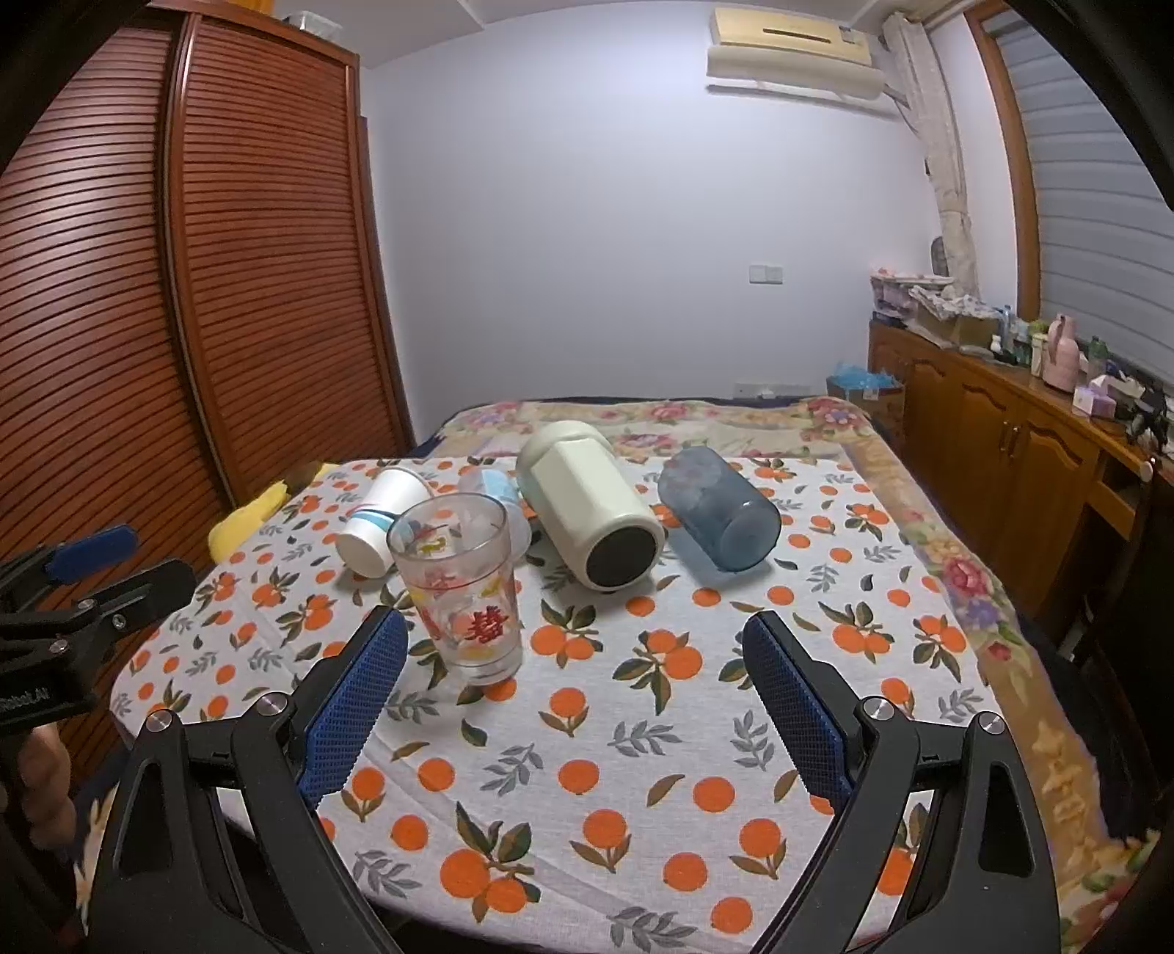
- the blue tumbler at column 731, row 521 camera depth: 30.3 centimetres
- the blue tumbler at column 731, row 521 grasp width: 6.0 centimetres
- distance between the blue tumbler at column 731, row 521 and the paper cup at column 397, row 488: 27.4 centimetres
